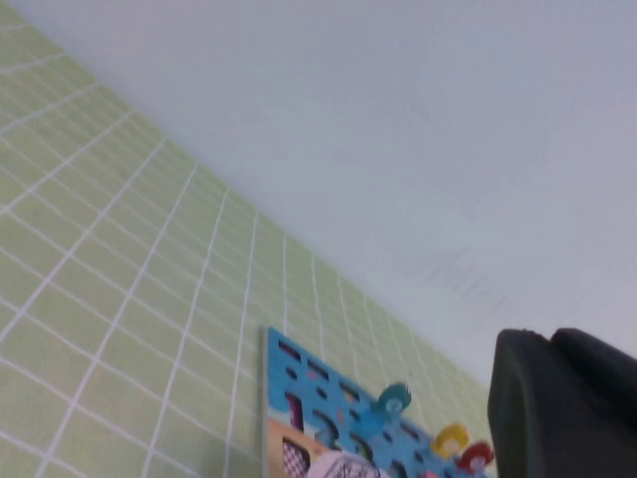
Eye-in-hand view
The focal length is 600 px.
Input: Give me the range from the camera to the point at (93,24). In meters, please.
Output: 0.712 meters.
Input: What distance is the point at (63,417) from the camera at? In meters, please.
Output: 0.306 meters.
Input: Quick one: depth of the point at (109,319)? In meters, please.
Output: 0.394 meters.
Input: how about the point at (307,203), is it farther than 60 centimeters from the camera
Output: Yes.
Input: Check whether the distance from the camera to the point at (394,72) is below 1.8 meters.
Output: Yes.
